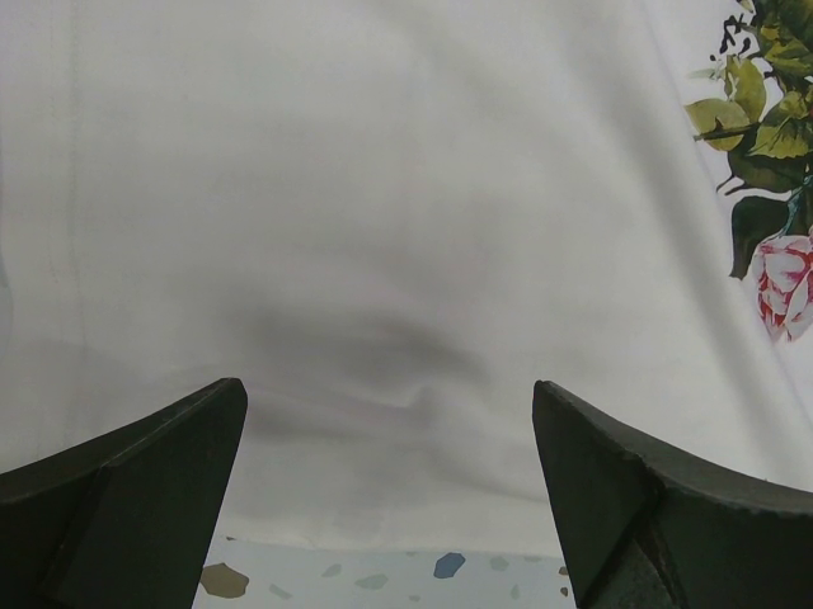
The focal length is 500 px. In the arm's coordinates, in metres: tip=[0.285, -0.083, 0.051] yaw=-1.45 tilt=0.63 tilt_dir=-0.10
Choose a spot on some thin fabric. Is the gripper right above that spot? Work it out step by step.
Thin fabric: pixel (388, 212)
Going straight down, the gripper lands at: (374, 348)
Error right in the image ≈ 0.005 m
Error up in the image ≈ 0.051 m
Image right, in the arm's axes = (cos(yaw), sin(yaw)) = (cos(-1.45), sin(-1.45)) = (0.121, -0.993)
Image up, in the arm's axes = (-sin(yaw), cos(yaw)) = (0.993, 0.121)
Move = error right × image right + error up × image up = 0.005 × (0.121, -0.993) + 0.051 × (0.993, 0.121) = (0.051, 0.001) m
New position = tip + move = (0.285, -0.083) + (0.051, 0.001) = (0.336, -0.082) m
Distance to move = √(0.051² + 0.001²) = 0.051 m
Lined up (within 0.02 m)? 0.051 ≥ 0.02, so no
